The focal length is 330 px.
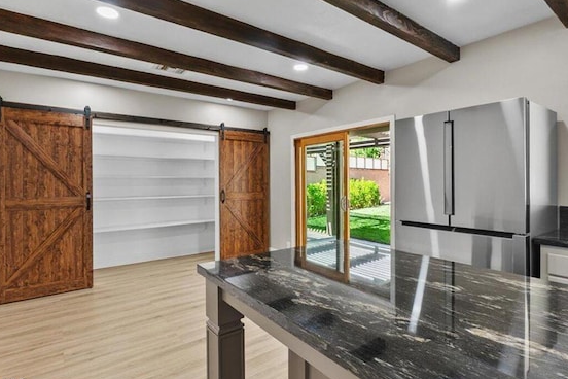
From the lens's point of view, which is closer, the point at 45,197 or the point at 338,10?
the point at 338,10

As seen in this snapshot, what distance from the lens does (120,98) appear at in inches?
176

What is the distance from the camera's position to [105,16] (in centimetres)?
261

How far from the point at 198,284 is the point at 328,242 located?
2.76 m

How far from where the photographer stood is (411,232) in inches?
121

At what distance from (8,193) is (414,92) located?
469 cm

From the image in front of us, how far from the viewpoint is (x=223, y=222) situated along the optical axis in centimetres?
550

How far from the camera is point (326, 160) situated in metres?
5.00

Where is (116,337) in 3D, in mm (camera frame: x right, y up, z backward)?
(-1464, -1292, -2909)

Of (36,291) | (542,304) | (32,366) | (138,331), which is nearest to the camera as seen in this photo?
(542,304)

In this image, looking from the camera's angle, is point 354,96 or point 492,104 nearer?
point 492,104

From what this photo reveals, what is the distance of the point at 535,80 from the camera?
2796 millimetres

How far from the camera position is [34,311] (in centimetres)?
348

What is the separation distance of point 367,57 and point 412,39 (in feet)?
2.63

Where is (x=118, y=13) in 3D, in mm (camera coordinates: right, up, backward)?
(-1299, 1382, -2570)

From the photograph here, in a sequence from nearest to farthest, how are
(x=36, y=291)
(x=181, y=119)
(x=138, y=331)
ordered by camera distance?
(x=138, y=331)
(x=36, y=291)
(x=181, y=119)

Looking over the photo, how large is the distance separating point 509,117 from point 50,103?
188 inches

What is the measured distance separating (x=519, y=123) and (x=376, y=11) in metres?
1.29

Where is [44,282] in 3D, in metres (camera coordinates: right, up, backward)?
(-2.85, -1.11, -3.94)

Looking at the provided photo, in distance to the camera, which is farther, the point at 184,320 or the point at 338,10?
the point at 184,320

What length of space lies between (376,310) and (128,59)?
354cm

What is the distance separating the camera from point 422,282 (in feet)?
4.31

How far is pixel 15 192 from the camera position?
12.3 feet
